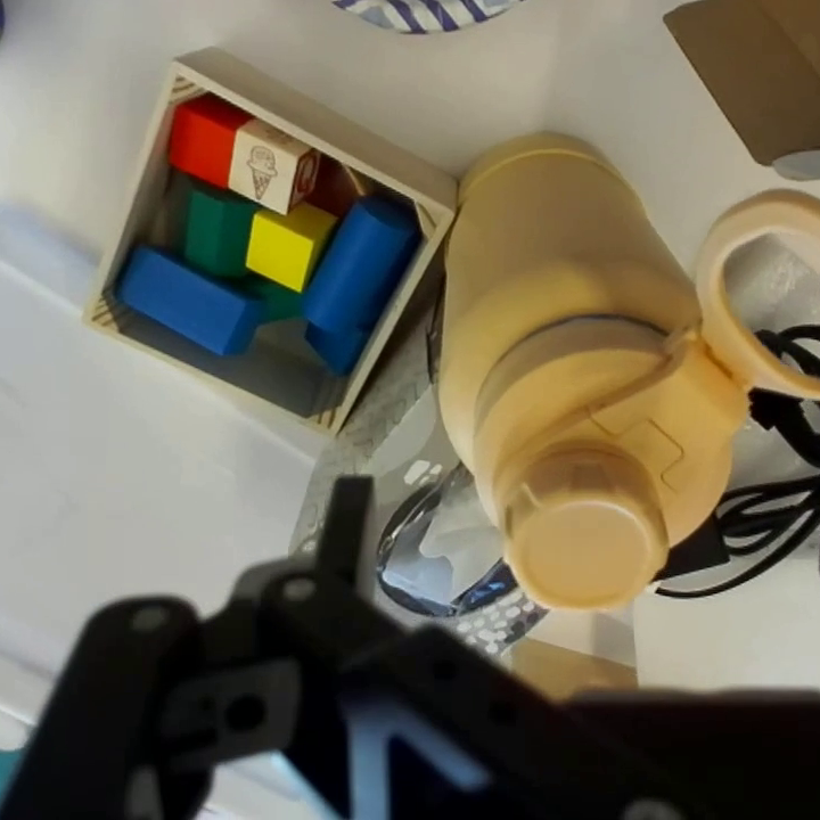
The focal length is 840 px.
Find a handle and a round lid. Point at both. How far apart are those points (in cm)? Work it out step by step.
Handle: at (790, 218), depth: about 17.3 cm
Round lid: at (588, 544), depth: about 20.8 cm
Offset in the image plane: about 8.1 cm
Depth offset = 20.8 - 17.3 = 3.5 cm
Straight-line distance = sqrt(offset in the image plane^2 + depth offset^2) = sqrt(8.1^2 + 3.5^2) = 8.8 cm
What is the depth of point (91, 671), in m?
0.098
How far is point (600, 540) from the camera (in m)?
0.207
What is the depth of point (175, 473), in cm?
46.4
